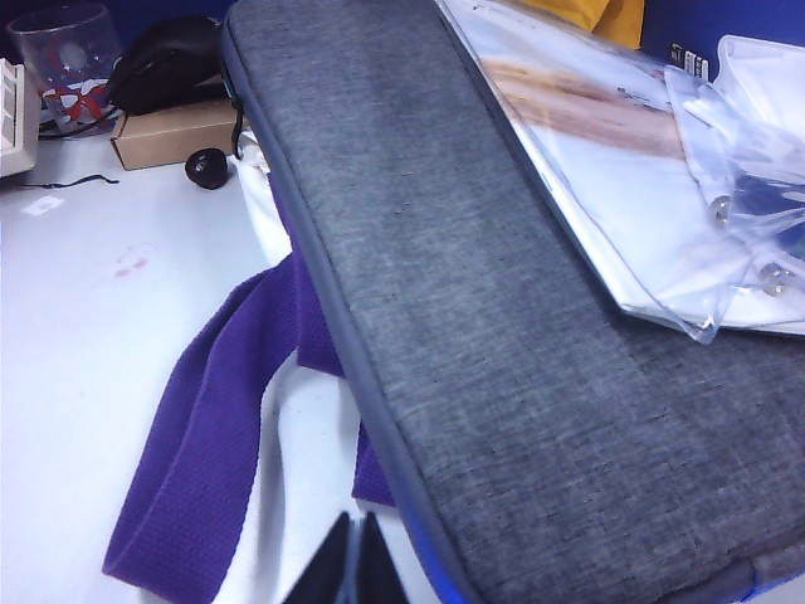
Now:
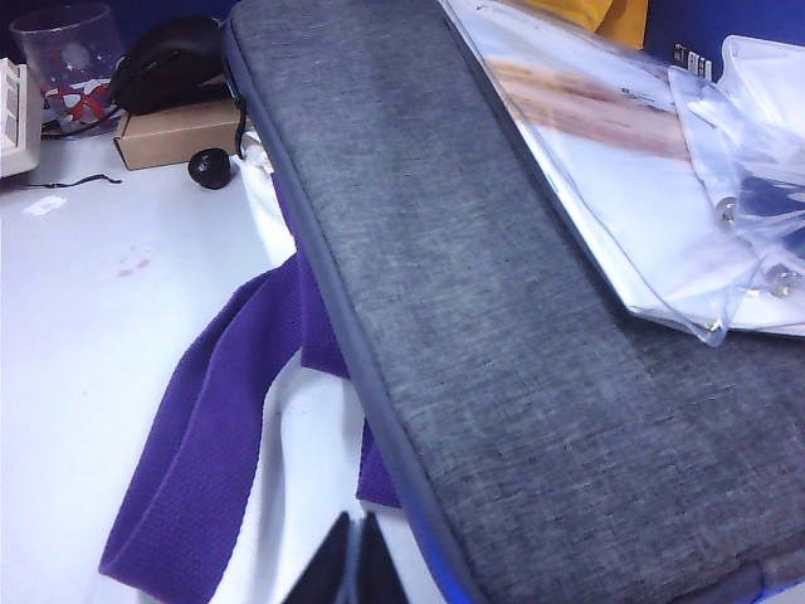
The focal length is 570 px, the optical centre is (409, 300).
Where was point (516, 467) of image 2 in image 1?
[509, 465]
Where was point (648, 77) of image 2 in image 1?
[644, 77]
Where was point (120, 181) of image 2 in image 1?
[117, 181]
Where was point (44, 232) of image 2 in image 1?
[42, 232]
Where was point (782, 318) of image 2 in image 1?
[775, 317]
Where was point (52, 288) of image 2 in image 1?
[50, 288]
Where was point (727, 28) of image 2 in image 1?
[722, 28]
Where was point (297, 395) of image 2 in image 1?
[294, 394]
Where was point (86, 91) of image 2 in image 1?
[83, 91]
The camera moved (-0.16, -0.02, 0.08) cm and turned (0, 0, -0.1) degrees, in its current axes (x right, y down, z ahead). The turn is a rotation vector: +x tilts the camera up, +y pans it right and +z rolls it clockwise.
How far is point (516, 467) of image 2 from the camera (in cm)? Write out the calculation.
In image 1: (509, 465)
Lens distortion: small
Without the rotation = (509, 465) rotated by (0, 0, 0.1) degrees = (509, 465)
Parallax in x = 509 - 516 = -7 px, too small to triangulate
Depth by eye ≈ 14.2 cm
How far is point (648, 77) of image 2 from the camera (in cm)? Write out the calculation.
In image 1: (644, 77)
Lens distortion: small
Without the rotation = (644, 77) rotated by (0, 0, 0.1) degrees = (644, 77)
Parallax in x = 644 - 648 = -4 px, too small to triangulate
Depth by eye ≈ 34.6 cm
